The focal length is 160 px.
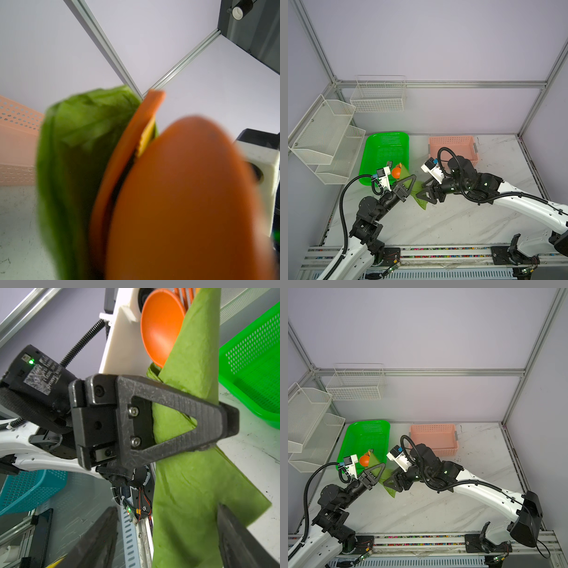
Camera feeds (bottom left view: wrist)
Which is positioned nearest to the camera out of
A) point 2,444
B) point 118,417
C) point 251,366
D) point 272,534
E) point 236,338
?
point 118,417

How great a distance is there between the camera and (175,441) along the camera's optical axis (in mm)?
89

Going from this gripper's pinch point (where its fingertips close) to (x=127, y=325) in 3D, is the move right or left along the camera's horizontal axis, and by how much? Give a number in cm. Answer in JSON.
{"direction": "left", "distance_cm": 2.3}

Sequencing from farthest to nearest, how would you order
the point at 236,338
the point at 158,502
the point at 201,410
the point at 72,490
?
the point at 72,490, the point at 236,338, the point at 158,502, the point at 201,410

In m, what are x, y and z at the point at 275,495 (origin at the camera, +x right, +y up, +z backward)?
(0.254, -0.119, -0.261)

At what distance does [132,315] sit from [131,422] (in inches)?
2.76

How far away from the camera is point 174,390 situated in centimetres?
8.7

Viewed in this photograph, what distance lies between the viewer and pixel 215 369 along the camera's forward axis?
0.074 meters

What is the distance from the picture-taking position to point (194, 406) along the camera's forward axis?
0.078m

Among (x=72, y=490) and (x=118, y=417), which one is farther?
(x=72, y=490)

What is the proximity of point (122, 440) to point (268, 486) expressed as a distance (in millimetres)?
318

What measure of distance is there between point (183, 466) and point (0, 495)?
823 millimetres

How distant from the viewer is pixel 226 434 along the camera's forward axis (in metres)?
0.072

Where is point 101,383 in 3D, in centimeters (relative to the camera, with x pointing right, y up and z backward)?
(-2.5, 2.8, -11.2)

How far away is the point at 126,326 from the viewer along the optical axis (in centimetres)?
11.6

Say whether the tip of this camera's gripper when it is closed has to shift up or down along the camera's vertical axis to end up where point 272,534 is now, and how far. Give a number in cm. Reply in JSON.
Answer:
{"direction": "down", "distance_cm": 12.6}

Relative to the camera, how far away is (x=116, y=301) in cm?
11.2

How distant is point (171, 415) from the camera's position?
9.5 centimetres

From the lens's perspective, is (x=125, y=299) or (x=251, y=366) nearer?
(x=125, y=299)

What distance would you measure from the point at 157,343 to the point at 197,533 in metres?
0.113

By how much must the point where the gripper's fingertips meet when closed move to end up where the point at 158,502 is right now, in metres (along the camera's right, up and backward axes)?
(-0.002, 0.003, -0.007)

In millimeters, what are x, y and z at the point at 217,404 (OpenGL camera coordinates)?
(41, 12, -78)

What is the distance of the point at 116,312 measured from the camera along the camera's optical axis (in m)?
0.111

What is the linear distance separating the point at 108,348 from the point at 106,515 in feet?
0.332

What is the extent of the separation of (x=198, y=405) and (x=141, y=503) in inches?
15.60

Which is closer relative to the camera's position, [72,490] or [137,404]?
[137,404]

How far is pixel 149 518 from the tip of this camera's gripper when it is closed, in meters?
0.346
